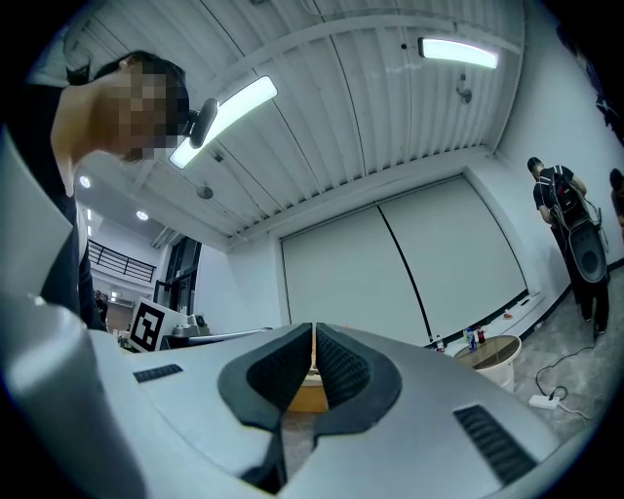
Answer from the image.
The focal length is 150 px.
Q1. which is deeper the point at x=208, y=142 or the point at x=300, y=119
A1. Looks like the point at x=300, y=119.

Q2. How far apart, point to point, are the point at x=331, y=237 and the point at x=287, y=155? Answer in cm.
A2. About 132 centimetres.

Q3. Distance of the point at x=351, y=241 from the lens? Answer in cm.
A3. Roughly 212 centimetres from the viewpoint.

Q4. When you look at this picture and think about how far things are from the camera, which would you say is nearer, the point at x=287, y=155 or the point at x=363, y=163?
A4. The point at x=287, y=155 is in front.

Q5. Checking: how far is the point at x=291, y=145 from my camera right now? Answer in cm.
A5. About 151 centimetres from the camera.

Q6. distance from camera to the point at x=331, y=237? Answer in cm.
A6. I'd estimate 228 centimetres.

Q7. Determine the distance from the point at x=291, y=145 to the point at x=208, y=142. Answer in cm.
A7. Best guess: 91 centimetres.

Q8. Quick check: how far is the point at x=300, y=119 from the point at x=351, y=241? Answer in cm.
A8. Around 168 centimetres.

